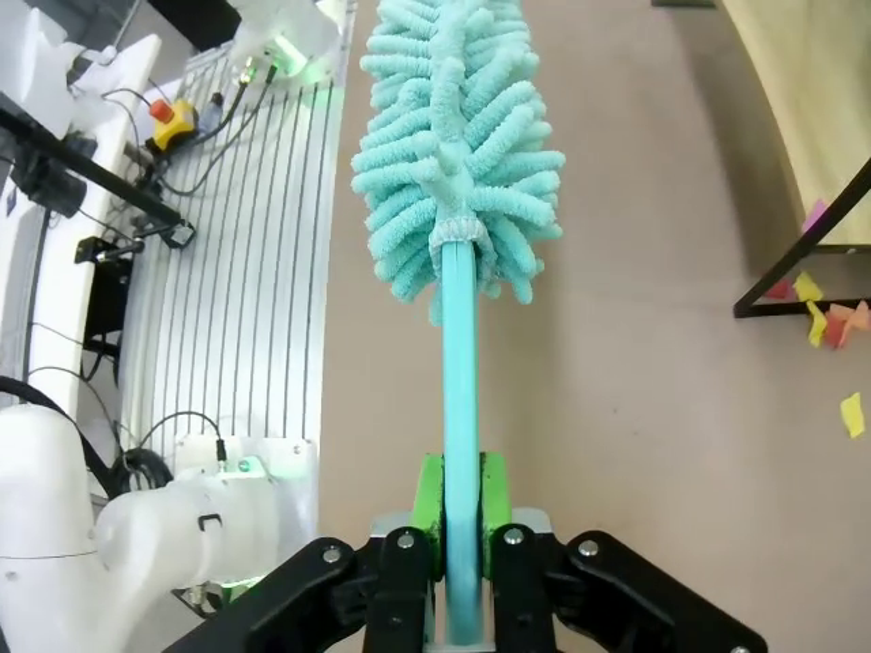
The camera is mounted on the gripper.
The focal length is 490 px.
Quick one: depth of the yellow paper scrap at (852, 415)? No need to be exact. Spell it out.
three hundred twenty-six millimetres
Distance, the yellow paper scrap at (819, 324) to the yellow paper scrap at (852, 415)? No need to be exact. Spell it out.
ninety-two millimetres
